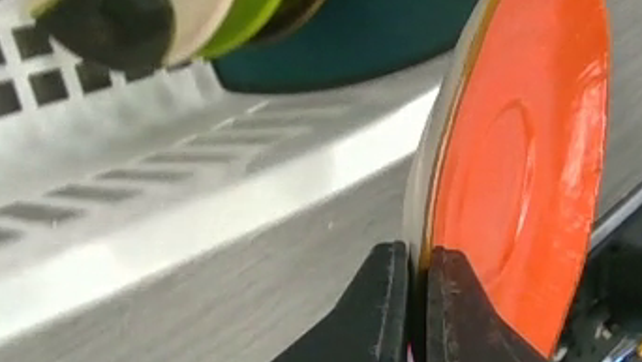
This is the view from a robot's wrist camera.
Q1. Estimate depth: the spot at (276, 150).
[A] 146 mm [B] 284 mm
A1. B

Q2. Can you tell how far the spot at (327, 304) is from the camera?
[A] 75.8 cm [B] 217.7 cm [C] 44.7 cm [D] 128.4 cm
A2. C

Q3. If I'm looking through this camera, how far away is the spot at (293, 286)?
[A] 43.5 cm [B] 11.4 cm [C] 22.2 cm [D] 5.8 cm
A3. A

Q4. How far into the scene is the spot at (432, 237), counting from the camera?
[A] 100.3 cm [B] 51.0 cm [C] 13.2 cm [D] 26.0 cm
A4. C

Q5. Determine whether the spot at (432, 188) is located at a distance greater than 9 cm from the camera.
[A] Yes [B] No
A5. A

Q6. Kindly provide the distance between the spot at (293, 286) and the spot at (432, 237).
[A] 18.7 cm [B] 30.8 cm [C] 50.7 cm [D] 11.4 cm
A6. B

